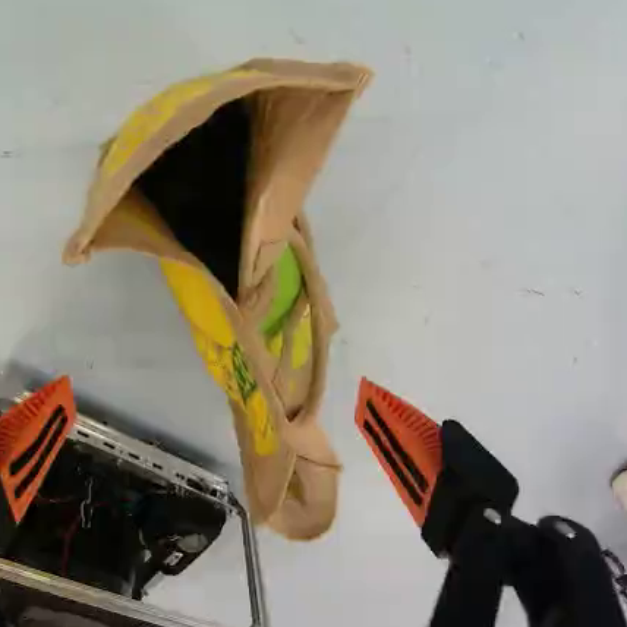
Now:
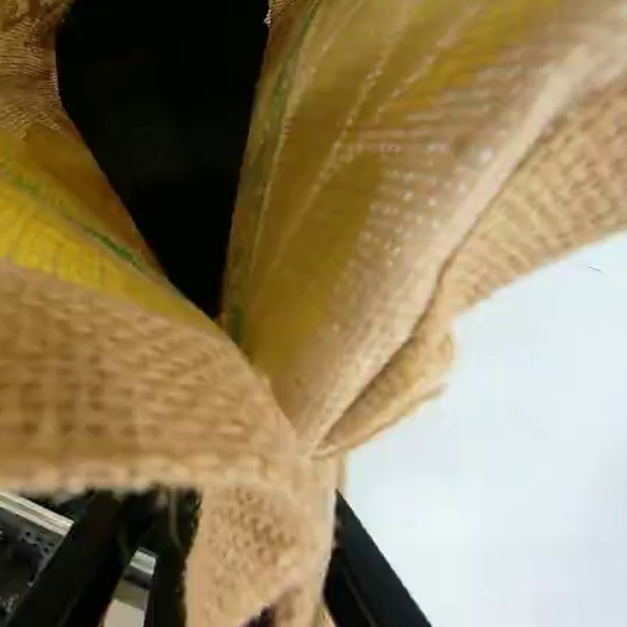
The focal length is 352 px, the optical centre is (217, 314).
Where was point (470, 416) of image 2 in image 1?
hidden
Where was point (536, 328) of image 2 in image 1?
[479, 346]
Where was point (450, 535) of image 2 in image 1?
[397, 522]
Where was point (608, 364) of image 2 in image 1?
[545, 375]
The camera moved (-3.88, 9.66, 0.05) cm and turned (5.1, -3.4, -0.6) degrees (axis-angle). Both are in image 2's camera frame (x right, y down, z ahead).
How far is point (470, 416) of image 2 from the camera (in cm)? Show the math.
Match in image 1: hidden, so can't triangulate
Depth by eye ≈ 68.4 cm
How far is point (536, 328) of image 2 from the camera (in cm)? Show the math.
Match in image 1: (479, 346)
Lens distortion: small
Corrected for the turn = (479, 346) rotated by (-5.1, 3.4, 0.6) degrees = (516, 383)
Parallax in y = 383 - 328 = 55 px
Pixels from centre = 383 - 314 = 69 px
Depth = (focal length · move down - pixels from centre · move ahead) / parallax = (352 · 9.66 - 69 · 0.05) / 55 = (3400.32 - 3.45) / 55 = 3396.87 / 55 = 61.8 cm
